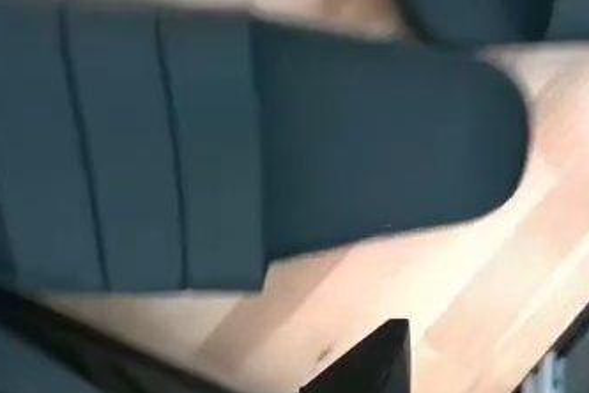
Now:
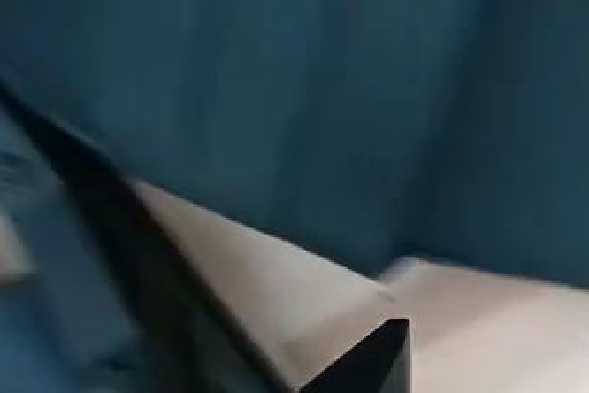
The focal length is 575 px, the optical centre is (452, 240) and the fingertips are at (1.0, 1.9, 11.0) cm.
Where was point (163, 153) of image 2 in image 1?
[76, 271]
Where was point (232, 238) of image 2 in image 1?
[121, 299]
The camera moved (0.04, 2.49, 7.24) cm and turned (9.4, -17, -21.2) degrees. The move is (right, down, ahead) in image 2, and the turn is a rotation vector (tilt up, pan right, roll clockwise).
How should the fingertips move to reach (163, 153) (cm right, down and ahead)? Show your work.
Match in image 1: (76, 271)
Lens distortion: small
Without the rotation = (76, 271) rotated by (-9.4, 17, 21.2) degrees = (277, 262)
Disparity in x = 277 - 163 = 114 px
Pixels from centre = 277 - 452 = -175 px
Depth = (focal length * move right - pixels from centre * move ahead) / disparity = (575 * 0.04 - (-175) * 7.24) / 114 = (23 - (-1267)) / 114 = 1290 / 114 = 11.3 cm
Right of the camera = (x - centre x) * depth / focal length = (163 - 452) * 11.3 / 575 = -5.7 cm
Down from the camera = (y - centre y) * depth / focal length = (153 - 240) * 11.3 / 575 = -1.7 cm
From the fingertips = (right, down, depth) - fingertips = (-5.7, -1.7, 11.3) - (1.0, 1.9, 11.0) = (-6.7, -3.6, 0.3) cm
Between the fingers? no
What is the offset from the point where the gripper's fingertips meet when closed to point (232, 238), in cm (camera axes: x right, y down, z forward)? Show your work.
Match in image 1: (121, 299)
Lens distortion: small
Without the rotation = (121, 299) rotated by (-9.4, 17, 21.2) degrees = (299, 299)
Disparity in x = 299 - 232 = 67 px
Pixels from centre = 299 - 452 = -153 px
Depth = (focal length * move right - pixels from centre * move ahead) / disparity = (575 * 0.04 - (-153) * 7.24) / 67 = (23 - (-1107.72)) / 67 = 1130.72 / 67 = 16.9 cm
Right of the camera = (x - centre x) * depth / focal length = (232 - 452) * 16.9 / 575 = -6.5 cm
Down from the camera = (y - centre y) * depth / focal length = (238 - 240) * 16.9 / 575 = -0.1 cm
From the fingertips = (right, down, depth) - fingertips = (-6.5, -0.1, 16.9) - (1.0, 1.9, 11.0) = (-7.5, -2.0, 5.9) cm
Between the fingers? no
